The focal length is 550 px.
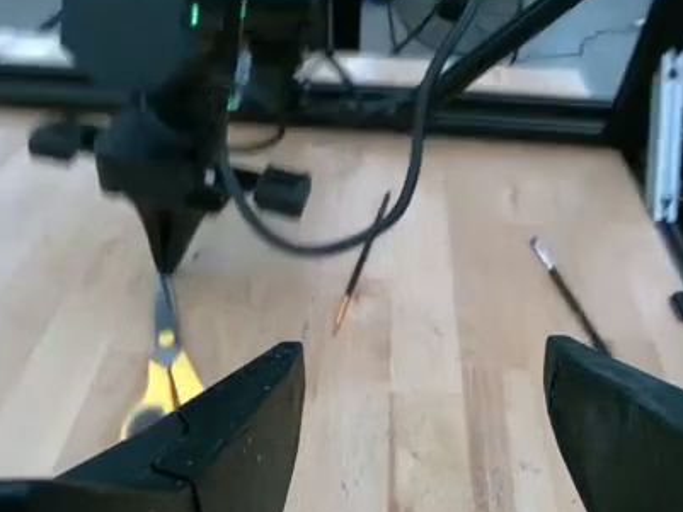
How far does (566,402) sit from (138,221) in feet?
1.401

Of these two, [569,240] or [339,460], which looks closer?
[339,460]

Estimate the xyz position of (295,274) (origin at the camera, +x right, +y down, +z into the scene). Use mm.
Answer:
(-34, 14, 423)

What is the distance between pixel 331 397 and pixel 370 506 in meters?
0.072

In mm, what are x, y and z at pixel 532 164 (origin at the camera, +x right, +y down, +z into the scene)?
(187, -90, 532)

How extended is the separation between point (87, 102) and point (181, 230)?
0.266 m

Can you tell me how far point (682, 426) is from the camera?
65 mm

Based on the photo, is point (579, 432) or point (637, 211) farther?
point (637, 211)

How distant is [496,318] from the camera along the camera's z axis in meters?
0.392

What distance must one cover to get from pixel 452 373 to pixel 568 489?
0.315 ft

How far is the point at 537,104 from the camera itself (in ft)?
1.906

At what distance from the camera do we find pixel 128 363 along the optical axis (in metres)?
0.365

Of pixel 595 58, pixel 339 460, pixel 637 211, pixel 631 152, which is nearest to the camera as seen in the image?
pixel 339 460

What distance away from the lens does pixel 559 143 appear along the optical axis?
1.826 feet

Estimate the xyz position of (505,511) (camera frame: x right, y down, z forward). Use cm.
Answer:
(9.0, 14.0, 29.5)

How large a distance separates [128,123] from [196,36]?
0.266 feet

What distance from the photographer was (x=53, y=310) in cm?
39.5

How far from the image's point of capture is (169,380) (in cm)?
35.5

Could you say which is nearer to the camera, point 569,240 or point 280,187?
point 280,187

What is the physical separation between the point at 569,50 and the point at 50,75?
2535 mm

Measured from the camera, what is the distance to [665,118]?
48.0cm

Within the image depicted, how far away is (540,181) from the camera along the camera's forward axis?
514mm

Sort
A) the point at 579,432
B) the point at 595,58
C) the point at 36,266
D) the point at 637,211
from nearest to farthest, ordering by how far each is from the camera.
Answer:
1. the point at 579,432
2. the point at 36,266
3. the point at 637,211
4. the point at 595,58
